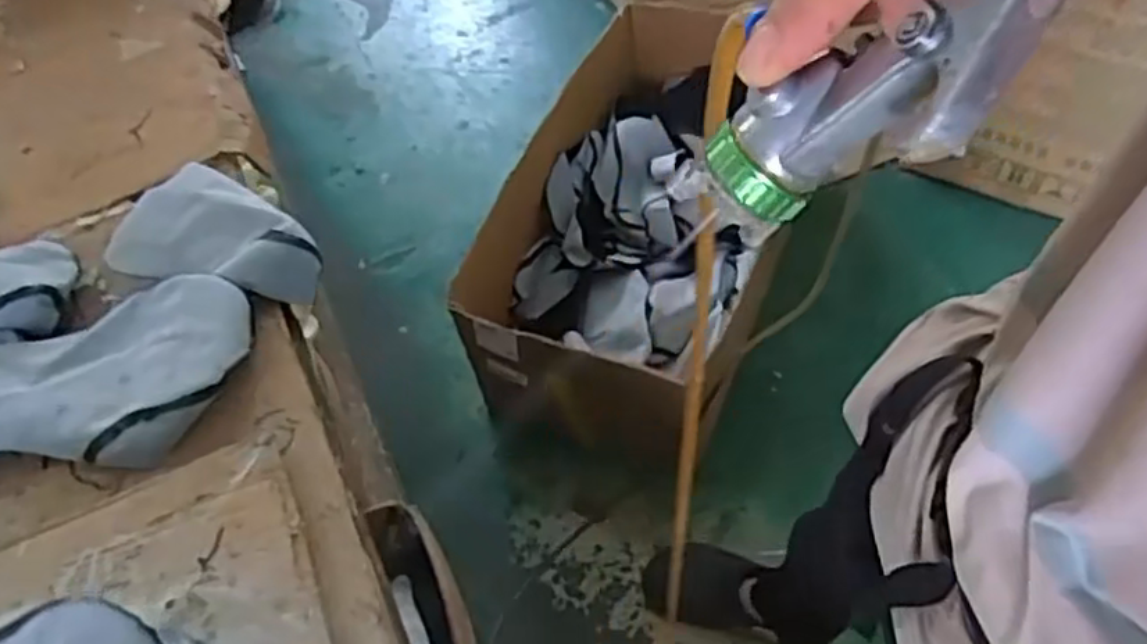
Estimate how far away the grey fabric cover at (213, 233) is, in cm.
96.1
